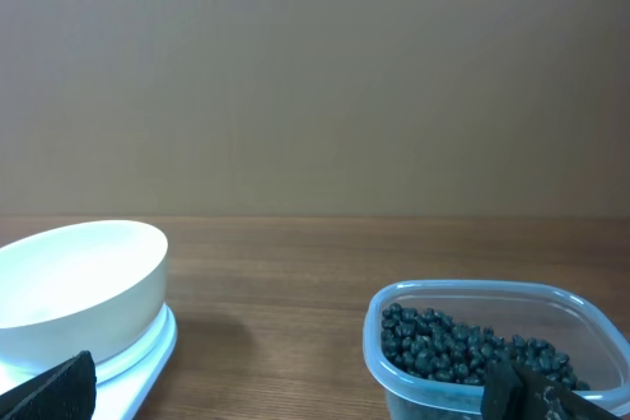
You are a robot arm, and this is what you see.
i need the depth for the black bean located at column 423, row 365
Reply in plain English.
Depth: 259 mm.
